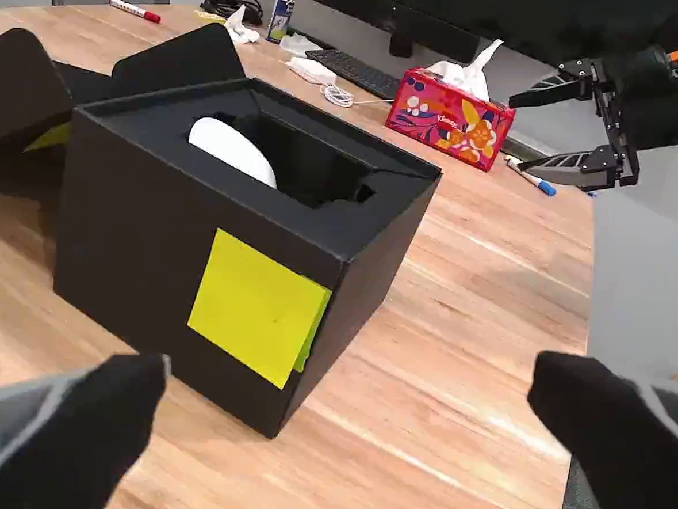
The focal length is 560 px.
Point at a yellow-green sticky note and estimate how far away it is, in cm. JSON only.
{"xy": [254, 309], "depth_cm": 35.4}
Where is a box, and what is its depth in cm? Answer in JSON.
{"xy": [433, 111], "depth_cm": 108.8}
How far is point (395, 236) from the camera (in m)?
0.422
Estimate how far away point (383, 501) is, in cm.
36.0
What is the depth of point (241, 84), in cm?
52.9
